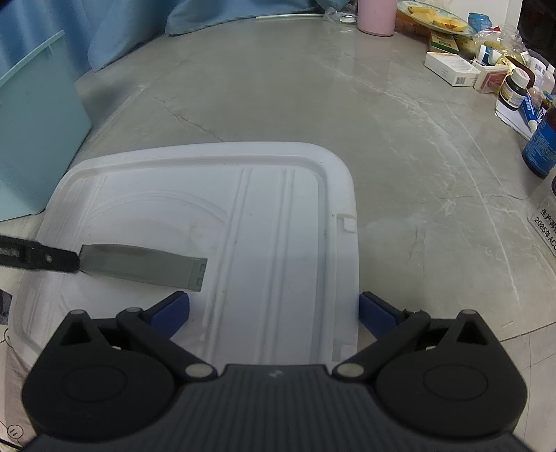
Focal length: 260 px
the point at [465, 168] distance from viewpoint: 7.7 in
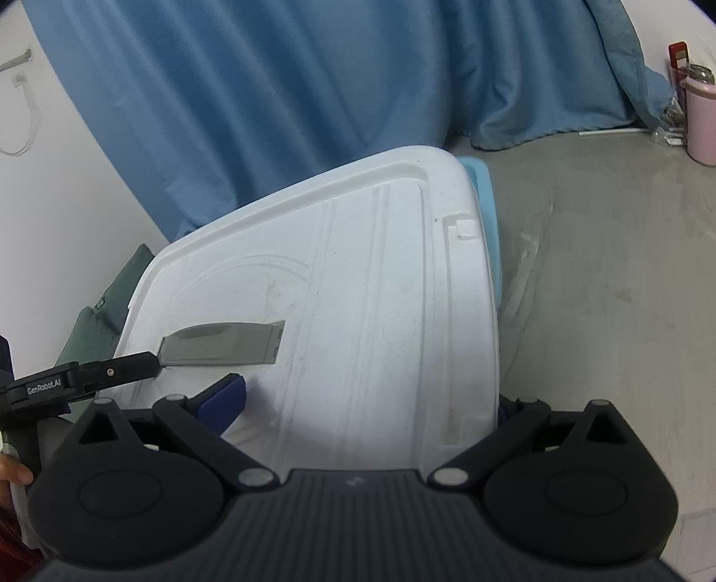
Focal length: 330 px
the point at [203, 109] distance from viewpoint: 29.0 in
